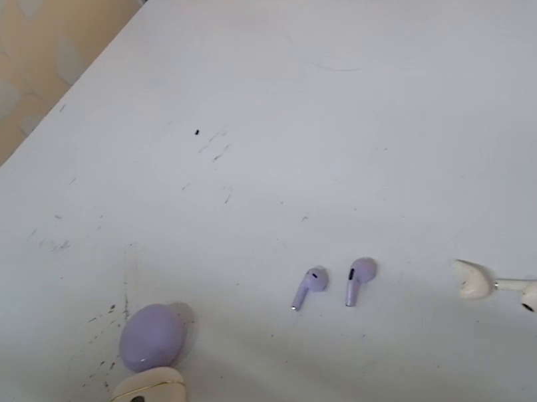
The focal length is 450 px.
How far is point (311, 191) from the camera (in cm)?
37.7
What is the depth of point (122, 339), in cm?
33.5
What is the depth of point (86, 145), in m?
0.531
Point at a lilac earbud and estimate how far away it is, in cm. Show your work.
Position in the image: (363, 269)
Opposite edges: (354, 305), (366, 258)
Size in the image = sqrt((366 - 354)^2 + (305 - 258)^2) = 49 px
Actual size: about 3.2 cm
Depth = focal length * actual size / size in the image = 450 * 3.2 / 49 = 29.4 cm
